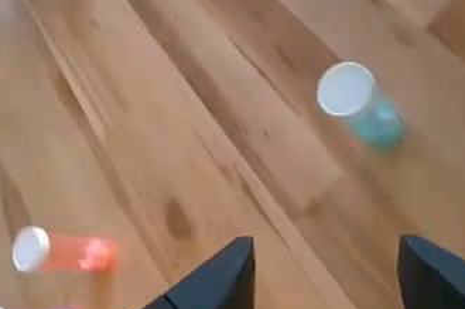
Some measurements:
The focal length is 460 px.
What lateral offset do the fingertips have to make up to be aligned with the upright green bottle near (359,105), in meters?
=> 0.020 meters to the right, approximately.
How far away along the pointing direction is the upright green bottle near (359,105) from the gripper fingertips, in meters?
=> Something like 0.107 meters.
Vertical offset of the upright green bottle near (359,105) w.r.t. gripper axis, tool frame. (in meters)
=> Target offset 0.013 meters up.
